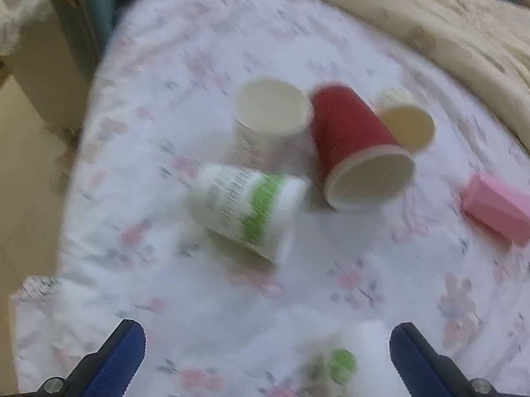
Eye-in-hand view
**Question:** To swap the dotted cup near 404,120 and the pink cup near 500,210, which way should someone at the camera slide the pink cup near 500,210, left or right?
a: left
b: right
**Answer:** a

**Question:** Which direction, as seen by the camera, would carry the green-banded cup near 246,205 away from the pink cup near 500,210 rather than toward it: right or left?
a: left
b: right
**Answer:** a

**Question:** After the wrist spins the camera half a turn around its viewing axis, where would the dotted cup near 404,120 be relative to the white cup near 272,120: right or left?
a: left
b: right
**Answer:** a

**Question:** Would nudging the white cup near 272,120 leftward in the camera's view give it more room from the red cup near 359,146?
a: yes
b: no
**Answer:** a

